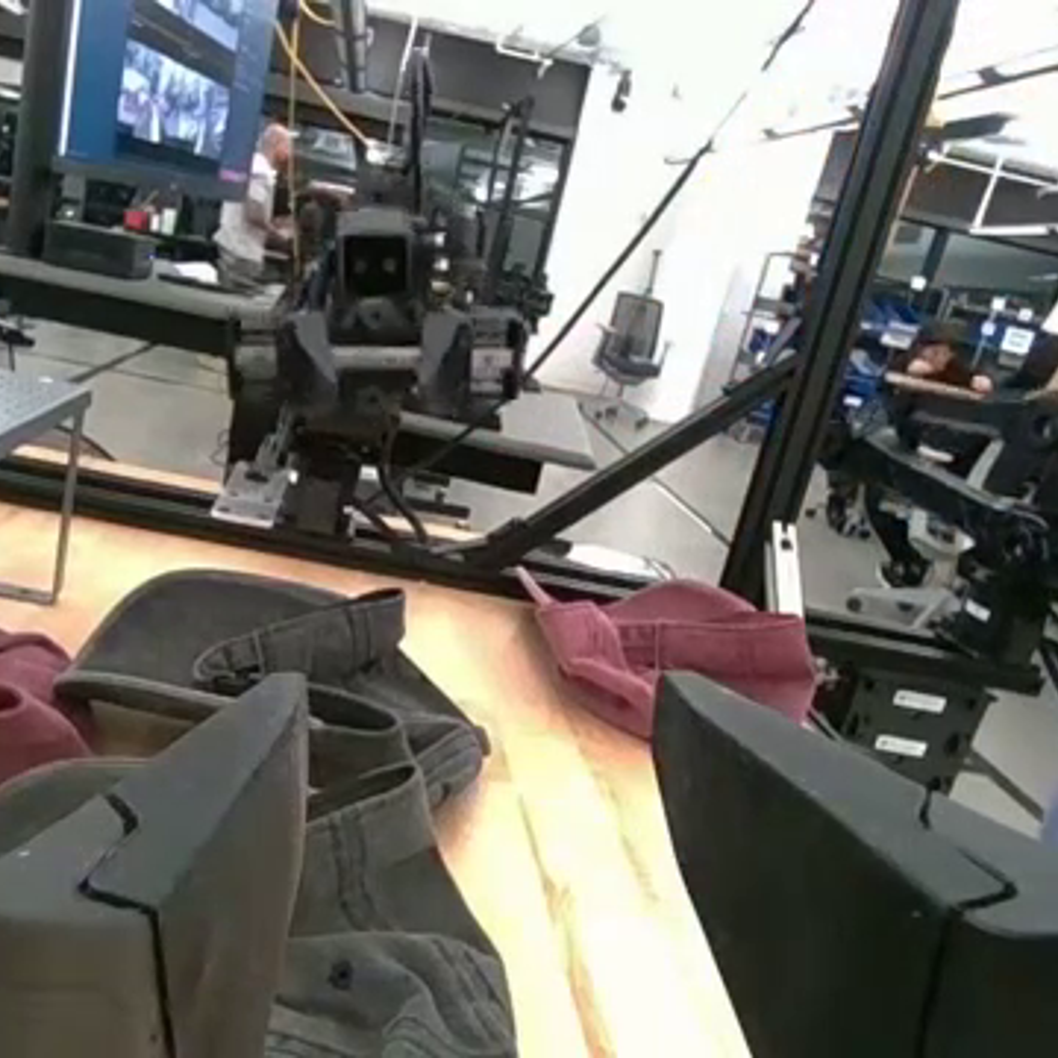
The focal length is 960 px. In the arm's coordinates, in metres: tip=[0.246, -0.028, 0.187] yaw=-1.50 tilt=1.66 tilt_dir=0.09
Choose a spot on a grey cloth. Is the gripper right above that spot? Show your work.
Grey cloth: pixel (392, 985)
Going straight down, the gripper lands: below the picture
Offset right in the picture ≈ 0.025 m
Offset up in the picture ≈ 0.165 m
Picture right, in the arm's axes = (cos(yaw), sin(yaw)) = (cos(-1.50), sin(-1.50)) = (0.071, -0.997)
Picture up, in the arm's axes = (-sin(yaw), cos(yaw)) = (0.997, 0.071)
Move = offset right × picture right + offset up × picture up = 0.025 × (0.071, -0.997) + 0.165 × (0.997, 0.071) = (0.166, -0.013) m
Target = tip + move = (0.246, -0.028) + (0.166, -0.013) = (0.412, -0.041) m
Distance to move = √(0.166² + (-0.013)²) = 0.167 m
Lined up (within 0.02 m)? 0.167 ≥ 0.02, so no
